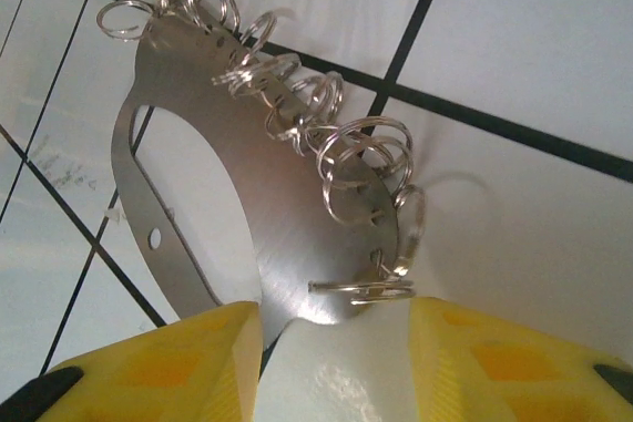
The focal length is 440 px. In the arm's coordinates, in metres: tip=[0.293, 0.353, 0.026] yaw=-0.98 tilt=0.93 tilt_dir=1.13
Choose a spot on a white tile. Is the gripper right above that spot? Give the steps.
White tile: pixel (549, 33)
Spot straight below the gripper: (368, 319)
Gap right in the image ≈ 0.049 m
Gap up in the image ≈ 0.059 m
Image right, in the arm's axes = (cos(yaw), sin(yaw)) = (cos(-0.98), sin(-0.98)) = (0.557, -0.830)
Image up, in the arm's axes = (-sin(yaw), cos(yaw)) = (0.830, 0.557)
Move = gap right * image right + gap up * image up = 0.049 * (0.557, -0.830) + 0.059 * (0.830, 0.557) = (0.076, -0.008) m
Goal = tip + move = (0.293, 0.353) + (0.076, -0.008) = (0.369, 0.345) m
Distance to move = sqrt(0.076^2 + (-0.008)^2) = 0.076 m
Lined up (within 0.02 m)? 0.076 >= 0.02, so no
